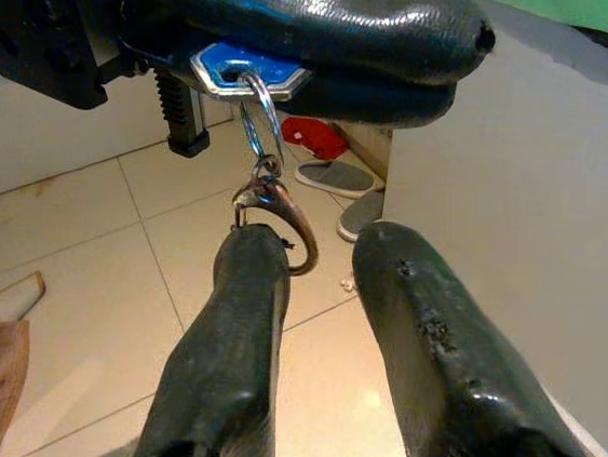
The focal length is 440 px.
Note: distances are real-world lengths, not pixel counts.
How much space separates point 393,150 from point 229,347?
2.958 ft

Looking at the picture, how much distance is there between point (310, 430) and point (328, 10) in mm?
855

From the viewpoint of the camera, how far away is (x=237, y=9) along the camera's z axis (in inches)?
3.14

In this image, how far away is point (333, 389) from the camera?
2.869 feet

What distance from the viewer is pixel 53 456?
2.748ft

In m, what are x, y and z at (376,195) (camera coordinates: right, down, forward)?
(0.196, -0.092, 1.200)

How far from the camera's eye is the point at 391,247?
3.31 inches

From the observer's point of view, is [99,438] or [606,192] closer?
[606,192]

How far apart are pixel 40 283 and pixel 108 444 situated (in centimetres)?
50.5

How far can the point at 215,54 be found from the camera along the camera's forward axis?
8.9 cm

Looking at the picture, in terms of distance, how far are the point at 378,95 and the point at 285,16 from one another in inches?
0.95

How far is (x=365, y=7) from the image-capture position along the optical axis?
0.258 ft

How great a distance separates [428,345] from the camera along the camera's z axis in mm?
64

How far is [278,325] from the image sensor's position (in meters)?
0.07

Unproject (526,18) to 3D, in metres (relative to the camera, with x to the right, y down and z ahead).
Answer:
(0.282, -0.266, 0.553)

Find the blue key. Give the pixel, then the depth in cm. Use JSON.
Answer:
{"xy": [234, 72], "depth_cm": 8.9}

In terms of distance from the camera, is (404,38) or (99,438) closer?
(404,38)

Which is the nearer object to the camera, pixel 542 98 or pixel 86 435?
pixel 542 98
